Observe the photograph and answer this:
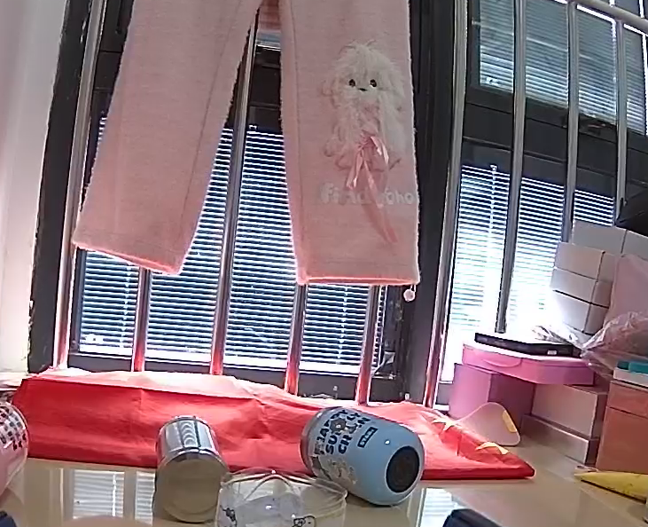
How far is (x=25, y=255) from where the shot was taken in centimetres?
109.4

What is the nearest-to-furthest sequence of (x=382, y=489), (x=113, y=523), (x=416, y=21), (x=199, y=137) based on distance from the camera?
(x=113, y=523), (x=382, y=489), (x=199, y=137), (x=416, y=21)

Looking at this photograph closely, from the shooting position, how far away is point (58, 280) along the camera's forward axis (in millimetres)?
1089

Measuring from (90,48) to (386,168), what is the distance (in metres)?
0.530

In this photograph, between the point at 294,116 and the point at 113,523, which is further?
the point at 294,116

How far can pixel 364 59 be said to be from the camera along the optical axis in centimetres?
107.1

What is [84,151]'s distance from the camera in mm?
1046

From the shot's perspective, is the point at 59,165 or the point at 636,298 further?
the point at 59,165

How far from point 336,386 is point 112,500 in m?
0.686

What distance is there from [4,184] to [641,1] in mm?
1555

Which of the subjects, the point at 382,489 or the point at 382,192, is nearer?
the point at 382,489

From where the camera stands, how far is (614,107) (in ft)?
4.501

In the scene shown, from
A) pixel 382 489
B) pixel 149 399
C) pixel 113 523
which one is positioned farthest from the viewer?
pixel 149 399

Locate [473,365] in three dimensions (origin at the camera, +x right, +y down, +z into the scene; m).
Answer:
(0.265, 0.173, 1.135)

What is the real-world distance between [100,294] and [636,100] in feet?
4.115

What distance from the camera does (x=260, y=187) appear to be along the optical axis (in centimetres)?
113.8

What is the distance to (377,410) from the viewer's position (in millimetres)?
1098

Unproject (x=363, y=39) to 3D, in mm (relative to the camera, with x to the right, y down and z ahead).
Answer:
(74, -382, 1090)

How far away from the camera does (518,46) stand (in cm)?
126.4

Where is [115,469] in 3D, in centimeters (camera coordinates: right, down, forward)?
(-21.3, 21.1, 63.5)

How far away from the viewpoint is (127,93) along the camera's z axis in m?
0.994

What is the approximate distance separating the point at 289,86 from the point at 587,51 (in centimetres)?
73.6

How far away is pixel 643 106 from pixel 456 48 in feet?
1.775
